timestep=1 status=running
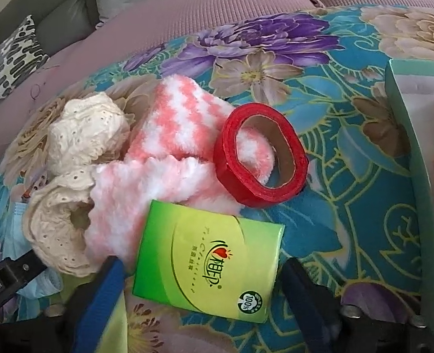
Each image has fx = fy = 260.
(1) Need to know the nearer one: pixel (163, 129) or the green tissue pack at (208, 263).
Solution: green tissue pack at (208, 263)
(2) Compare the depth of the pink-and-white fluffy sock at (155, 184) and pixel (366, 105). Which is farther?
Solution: pixel (366, 105)
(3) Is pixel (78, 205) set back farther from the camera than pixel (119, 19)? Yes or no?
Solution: no
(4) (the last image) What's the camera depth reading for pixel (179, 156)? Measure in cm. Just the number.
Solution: 13.1
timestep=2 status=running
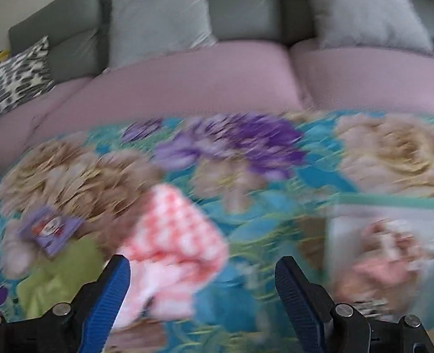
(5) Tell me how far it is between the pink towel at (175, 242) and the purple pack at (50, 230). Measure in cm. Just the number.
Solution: 17.4
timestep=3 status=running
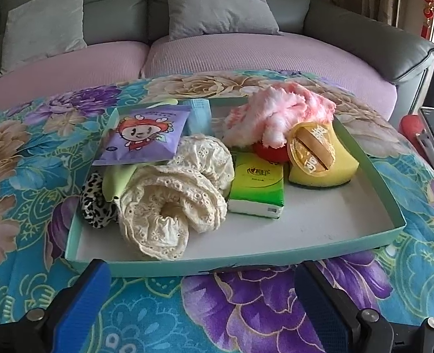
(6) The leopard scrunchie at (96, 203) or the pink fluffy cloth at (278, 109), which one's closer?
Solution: leopard scrunchie
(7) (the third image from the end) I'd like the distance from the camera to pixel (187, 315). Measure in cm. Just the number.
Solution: 12.5
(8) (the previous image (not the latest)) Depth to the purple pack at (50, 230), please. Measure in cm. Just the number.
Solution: 24.7
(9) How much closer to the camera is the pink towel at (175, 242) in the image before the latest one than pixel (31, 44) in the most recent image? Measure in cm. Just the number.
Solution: 50.2
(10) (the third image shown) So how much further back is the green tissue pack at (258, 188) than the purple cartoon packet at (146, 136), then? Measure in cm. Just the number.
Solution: 3.1
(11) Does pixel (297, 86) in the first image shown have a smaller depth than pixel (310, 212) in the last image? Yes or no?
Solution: yes
